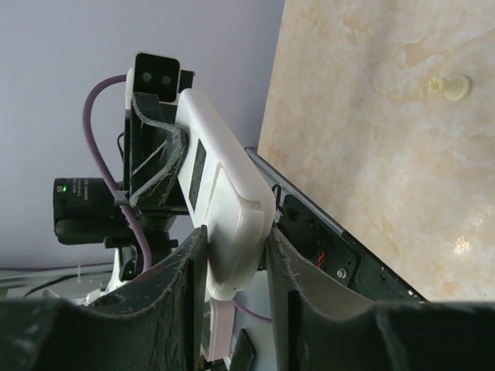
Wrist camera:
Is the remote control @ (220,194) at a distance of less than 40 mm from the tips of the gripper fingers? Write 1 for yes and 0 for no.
1
